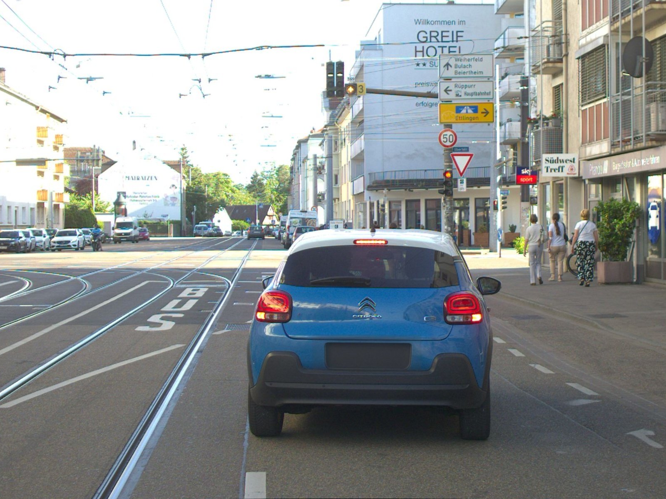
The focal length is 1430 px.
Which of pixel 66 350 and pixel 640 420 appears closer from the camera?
pixel 640 420

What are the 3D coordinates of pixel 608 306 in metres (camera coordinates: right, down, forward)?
(4.77, 0.97, 24.66)

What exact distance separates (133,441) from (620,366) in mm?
7300

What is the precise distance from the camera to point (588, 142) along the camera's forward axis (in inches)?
1504

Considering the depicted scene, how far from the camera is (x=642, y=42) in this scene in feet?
105

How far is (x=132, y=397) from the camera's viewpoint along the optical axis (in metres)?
12.3

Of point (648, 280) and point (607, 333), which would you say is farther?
point (648, 280)

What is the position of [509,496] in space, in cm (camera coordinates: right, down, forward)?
(99, 138, 799)

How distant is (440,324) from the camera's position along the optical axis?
30.4ft

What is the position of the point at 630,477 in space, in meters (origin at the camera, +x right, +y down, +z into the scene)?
(1.82, 1.38, 8.70)

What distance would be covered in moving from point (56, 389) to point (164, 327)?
24.7ft

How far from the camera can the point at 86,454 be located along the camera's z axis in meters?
9.32

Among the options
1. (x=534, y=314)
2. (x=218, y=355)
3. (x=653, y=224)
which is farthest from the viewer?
(x=653, y=224)

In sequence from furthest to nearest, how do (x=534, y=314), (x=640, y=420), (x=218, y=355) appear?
(x=534, y=314), (x=218, y=355), (x=640, y=420)

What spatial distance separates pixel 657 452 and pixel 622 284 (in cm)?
2216

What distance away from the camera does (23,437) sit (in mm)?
9983

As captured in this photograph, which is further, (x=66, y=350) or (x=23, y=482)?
(x=66, y=350)

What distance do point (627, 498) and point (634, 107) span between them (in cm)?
2366

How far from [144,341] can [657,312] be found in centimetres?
915

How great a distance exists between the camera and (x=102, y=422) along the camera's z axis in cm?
1088

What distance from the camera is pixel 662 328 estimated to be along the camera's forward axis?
2005cm

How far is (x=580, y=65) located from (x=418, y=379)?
31.1 metres

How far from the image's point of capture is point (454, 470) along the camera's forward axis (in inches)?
348
